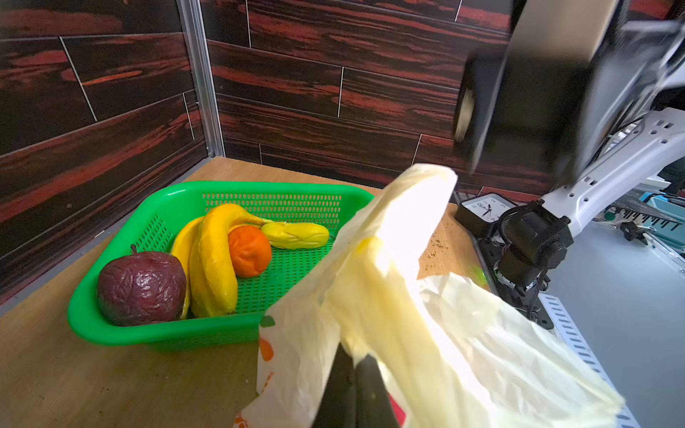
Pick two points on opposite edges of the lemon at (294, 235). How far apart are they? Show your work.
Real size ≈ 4.5 cm
Endpoints: (294, 249), (295, 223)
Size in the image = √((295 - 294)² + (249 - 223)²) = 26 px
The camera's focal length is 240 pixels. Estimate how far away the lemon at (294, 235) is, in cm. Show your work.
Distance from the camera = focal length · real size / size in the image = 240 · 4.5 / 26 = 41.5 cm
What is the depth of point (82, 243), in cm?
40.9
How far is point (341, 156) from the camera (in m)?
0.69
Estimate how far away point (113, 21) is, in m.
0.40
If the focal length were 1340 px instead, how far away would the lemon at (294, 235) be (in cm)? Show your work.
Distance from the camera = focal length · real size / size in the image = 1340 · 4.5 / 26 = 231.9 cm
